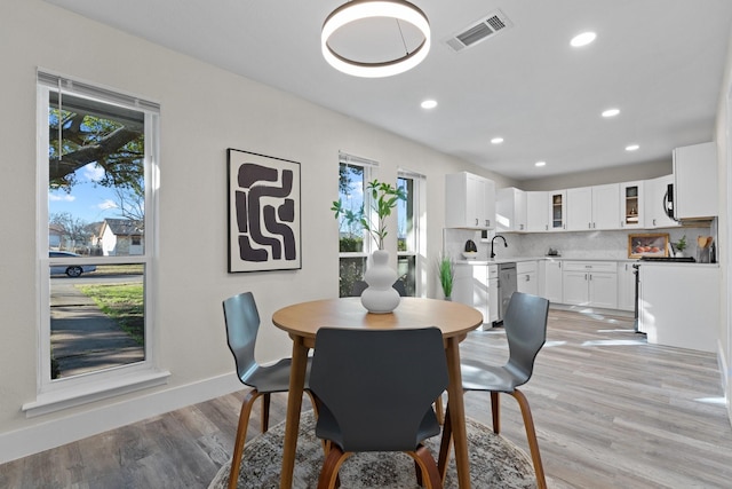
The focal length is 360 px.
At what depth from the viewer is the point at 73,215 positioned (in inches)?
87.2

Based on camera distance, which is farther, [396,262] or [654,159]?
[654,159]

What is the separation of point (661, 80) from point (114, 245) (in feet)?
14.5

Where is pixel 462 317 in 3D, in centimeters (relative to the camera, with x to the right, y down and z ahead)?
(46, 35, 170)

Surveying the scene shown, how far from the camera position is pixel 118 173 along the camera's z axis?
94.3 inches

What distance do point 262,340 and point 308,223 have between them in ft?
3.71

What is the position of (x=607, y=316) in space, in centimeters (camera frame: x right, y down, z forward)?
(389, 116, 574)

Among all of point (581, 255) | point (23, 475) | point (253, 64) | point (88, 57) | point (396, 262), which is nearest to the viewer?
point (23, 475)

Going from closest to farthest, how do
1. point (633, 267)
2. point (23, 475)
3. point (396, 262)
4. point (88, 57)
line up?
1. point (23, 475)
2. point (88, 57)
3. point (396, 262)
4. point (633, 267)

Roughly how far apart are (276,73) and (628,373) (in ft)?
13.1

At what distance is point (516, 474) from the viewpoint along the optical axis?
1.75 meters

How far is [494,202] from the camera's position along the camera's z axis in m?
5.90

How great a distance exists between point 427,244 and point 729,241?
2940mm

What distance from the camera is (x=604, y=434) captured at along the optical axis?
7.06 ft

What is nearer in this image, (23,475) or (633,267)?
(23,475)

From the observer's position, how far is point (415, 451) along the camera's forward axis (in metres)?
1.21

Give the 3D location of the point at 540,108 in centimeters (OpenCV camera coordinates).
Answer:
(176, -137, 360)

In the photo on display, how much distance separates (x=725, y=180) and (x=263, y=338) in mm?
3979

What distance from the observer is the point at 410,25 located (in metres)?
2.20

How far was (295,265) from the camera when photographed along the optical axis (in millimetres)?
3268

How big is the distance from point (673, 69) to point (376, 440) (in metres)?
3.52

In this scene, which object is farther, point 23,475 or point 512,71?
point 512,71

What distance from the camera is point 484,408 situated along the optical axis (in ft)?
8.30
